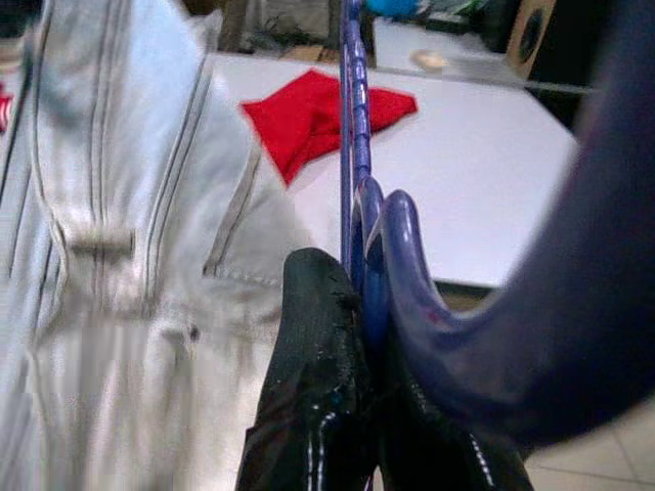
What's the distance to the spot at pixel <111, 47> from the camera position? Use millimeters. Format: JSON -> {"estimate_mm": 207}
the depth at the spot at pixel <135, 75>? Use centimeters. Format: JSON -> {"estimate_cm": 21.6}
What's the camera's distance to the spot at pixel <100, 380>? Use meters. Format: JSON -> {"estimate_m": 0.249}
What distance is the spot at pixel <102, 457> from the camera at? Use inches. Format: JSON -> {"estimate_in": 9.6}
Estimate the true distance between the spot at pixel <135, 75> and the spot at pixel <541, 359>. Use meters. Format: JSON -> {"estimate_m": 0.231}
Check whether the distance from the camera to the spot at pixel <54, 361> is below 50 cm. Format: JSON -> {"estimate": true}
